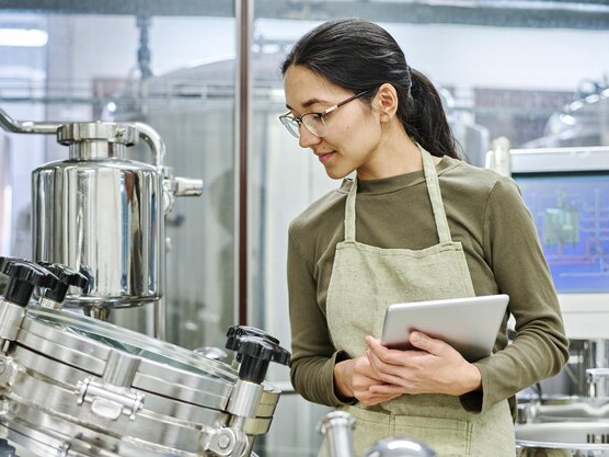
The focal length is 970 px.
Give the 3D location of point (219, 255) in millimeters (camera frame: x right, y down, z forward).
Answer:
(-265, 85, 3028)

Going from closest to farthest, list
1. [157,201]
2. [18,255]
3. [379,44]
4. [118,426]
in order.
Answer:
1. [118,426]
2. [379,44]
3. [157,201]
4. [18,255]

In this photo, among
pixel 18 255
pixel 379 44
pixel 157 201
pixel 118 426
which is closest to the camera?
pixel 118 426

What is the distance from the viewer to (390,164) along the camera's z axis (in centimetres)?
141

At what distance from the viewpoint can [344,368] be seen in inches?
53.1

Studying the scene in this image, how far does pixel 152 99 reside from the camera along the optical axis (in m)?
2.97

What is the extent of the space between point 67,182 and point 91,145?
0.28 ft

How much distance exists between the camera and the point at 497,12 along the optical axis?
3109 mm

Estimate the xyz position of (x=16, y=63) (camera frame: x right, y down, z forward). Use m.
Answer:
(-0.85, -0.49, 2.86)

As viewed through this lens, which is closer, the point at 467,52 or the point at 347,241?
the point at 347,241

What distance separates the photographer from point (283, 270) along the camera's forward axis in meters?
3.07

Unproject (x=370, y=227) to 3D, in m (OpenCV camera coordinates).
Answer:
(0.10, 0.00, 1.40)

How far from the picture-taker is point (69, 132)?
1.63 metres

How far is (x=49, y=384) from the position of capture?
1063 millimetres

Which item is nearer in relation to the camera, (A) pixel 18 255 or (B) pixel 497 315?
(B) pixel 497 315

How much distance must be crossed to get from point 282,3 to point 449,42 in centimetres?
54

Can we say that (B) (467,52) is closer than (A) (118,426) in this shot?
No

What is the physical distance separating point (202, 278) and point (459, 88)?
101cm

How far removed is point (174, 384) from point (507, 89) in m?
2.29

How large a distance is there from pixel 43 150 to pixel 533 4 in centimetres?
160

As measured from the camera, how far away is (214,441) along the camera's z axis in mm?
1039

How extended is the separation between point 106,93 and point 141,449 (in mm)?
2045

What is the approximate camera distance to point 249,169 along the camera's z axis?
3.03 m
